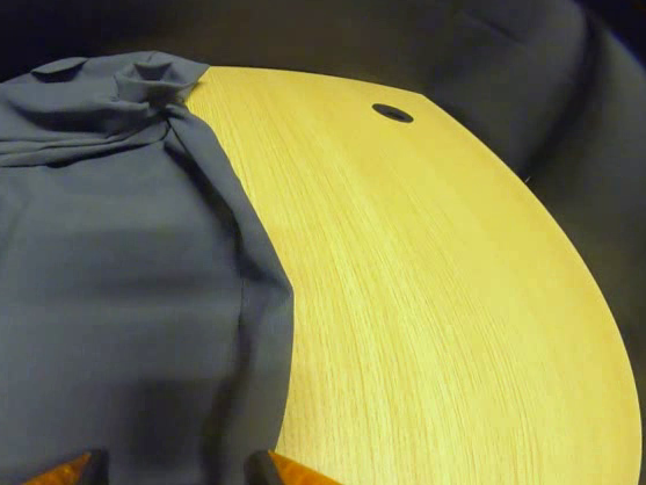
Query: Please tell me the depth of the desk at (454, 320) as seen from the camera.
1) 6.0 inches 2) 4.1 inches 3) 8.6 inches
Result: 3
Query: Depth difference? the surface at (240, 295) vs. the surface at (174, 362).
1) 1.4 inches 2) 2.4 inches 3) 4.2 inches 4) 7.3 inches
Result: 1
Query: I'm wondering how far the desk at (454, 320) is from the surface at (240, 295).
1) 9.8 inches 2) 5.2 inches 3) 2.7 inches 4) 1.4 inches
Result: 2
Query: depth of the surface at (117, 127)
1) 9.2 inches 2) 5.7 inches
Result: 1
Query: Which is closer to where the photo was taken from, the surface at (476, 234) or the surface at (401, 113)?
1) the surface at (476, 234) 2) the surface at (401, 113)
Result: 1
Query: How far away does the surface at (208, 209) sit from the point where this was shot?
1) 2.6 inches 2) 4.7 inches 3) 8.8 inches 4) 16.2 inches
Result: 3
